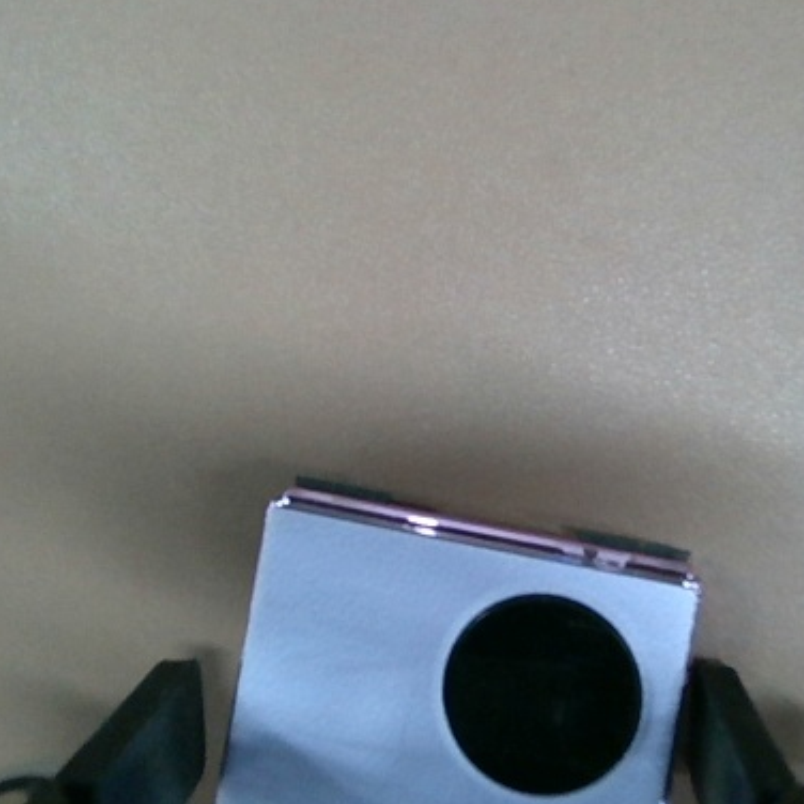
i need the depth for the lilac-white phone
Reply in plain English. The depth is 13.3 centimetres.
How far must the arm move sideways so the gripper is aligned with the lilac-white phone? Reply in plain English. Around 0.5 centimetres right.
